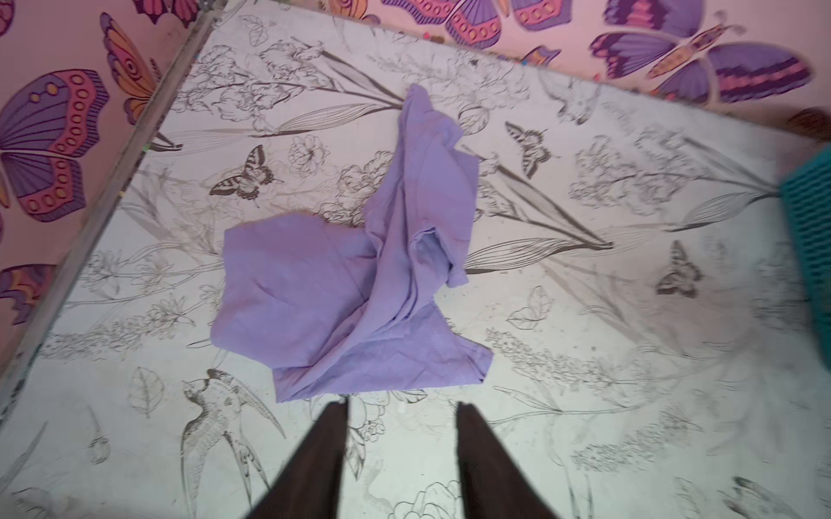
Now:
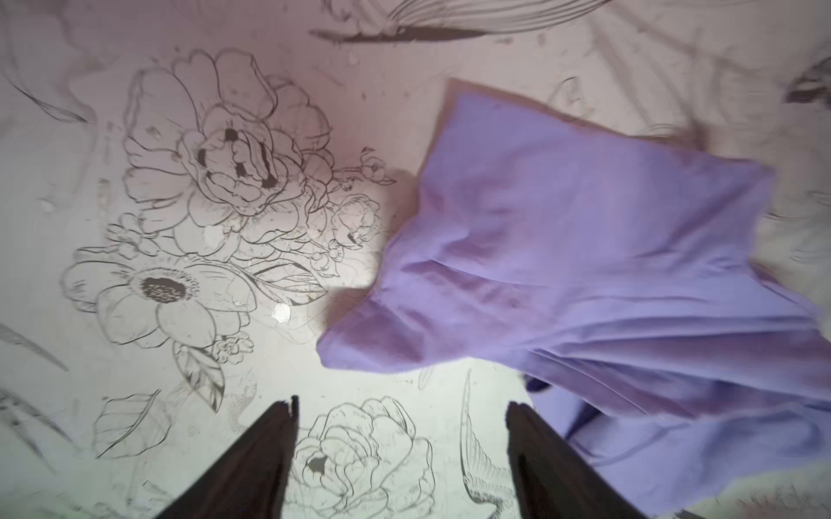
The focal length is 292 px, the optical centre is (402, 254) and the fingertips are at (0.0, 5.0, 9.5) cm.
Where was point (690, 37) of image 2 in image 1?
[591, 268]
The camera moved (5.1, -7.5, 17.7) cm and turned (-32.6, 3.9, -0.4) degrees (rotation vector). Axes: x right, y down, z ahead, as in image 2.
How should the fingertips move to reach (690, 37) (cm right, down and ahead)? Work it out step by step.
In image 1: (591, 268)
Lens distortion: small
With the camera's turn undone = (591, 268) rotated by (32.6, -3.9, 0.4) degrees = (589, 91)
Disparity in x = 589 - 690 = -101 px
Pixels from centre = 589 - 402 = 187 px
Depth = (focal length * move right - pixels from centre * move ahead) / disparity = (292 * 5.1 - 187 * 17.7) / (-101) = (1489.2 - 3309.9) / (-101) = -1820.7 / (-101) = 18.0 cm
Right of the camera ≈ 17.8 cm
Down from the camera ≈ -12.5 cm
From the fingertips = (right, down, depth) - fingertips = (17.8, -12.5, 18.0) - (0.0, 5.0, 9.5) = (17.8, -17.5, 8.5) cm
Between the fingers? no
